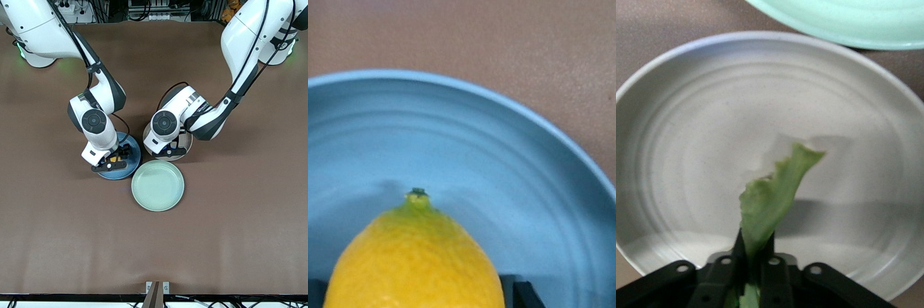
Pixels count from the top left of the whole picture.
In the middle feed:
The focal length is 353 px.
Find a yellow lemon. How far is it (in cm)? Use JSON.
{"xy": [414, 295], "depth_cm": 9.6}
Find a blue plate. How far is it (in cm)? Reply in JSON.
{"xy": [523, 159], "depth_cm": 12.9}
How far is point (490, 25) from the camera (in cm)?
13.9
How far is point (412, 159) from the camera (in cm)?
13.6
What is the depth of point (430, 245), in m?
0.106
